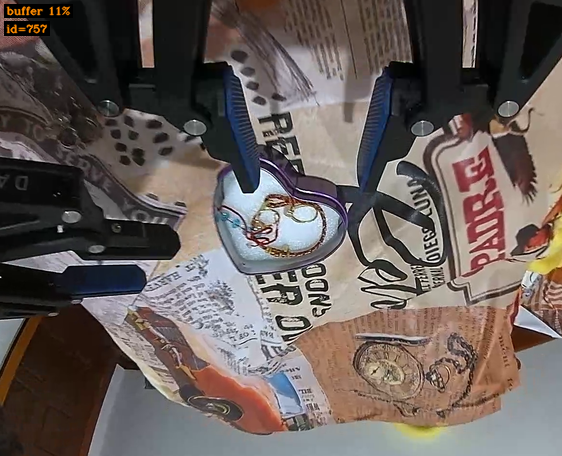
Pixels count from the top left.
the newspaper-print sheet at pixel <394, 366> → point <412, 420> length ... 7.8 in
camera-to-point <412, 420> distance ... 18.7 in
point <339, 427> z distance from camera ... 43.4 in
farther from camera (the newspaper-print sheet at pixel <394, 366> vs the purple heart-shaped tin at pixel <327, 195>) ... The newspaper-print sheet
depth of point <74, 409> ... 52.3 in
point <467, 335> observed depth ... 14.0 in
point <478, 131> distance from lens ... 6.6 in
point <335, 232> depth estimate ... 8.8 in
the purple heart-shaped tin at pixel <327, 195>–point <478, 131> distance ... 4.8 in
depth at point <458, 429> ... 33.8 in
